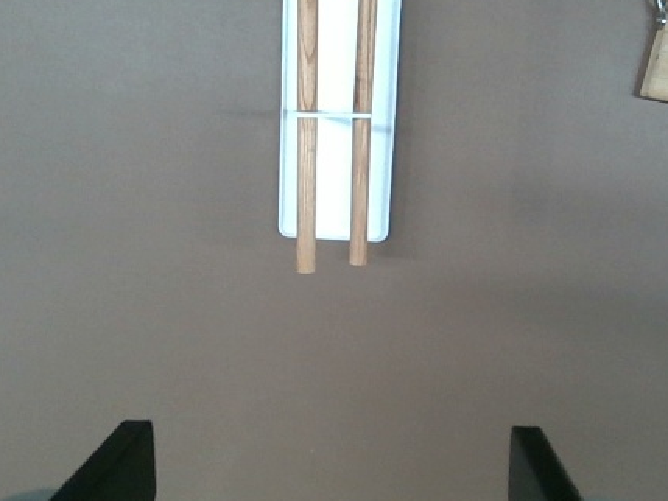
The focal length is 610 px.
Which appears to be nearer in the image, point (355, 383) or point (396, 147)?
point (396, 147)

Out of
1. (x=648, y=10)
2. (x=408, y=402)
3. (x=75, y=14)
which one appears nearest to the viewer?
(x=648, y=10)

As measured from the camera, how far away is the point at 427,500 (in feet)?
2.154

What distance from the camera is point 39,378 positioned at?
2.145 ft

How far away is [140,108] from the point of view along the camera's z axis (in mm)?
581

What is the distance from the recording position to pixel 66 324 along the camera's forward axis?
63.8cm

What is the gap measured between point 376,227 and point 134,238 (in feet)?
0.790

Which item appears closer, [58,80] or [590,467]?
[58,80]

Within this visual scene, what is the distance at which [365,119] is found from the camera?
0.465 metres

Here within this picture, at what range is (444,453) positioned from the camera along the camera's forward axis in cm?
64.2

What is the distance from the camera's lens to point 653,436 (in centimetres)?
62.1

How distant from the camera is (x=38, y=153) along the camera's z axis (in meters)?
0.597

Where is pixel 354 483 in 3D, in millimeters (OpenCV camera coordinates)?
(23, 251, 658)

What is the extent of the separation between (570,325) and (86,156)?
50.8 cm

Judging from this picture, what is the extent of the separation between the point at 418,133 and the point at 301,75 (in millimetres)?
170

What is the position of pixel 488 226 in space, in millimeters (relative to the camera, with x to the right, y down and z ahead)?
(151, -24, 583)

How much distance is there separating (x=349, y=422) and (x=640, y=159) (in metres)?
0.395

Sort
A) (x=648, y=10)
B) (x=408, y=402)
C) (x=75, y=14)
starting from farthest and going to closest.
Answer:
(x=408, y=402), (x=75, y=14), (x=648, y=10)

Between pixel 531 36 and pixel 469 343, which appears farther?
pixel 469 343

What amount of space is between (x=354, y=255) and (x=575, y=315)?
0.259 m

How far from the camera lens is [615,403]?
616 millimetres

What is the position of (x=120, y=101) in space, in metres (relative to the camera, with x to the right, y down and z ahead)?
(-0.202, -0.142, 0.581)

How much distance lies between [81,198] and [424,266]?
0.344m
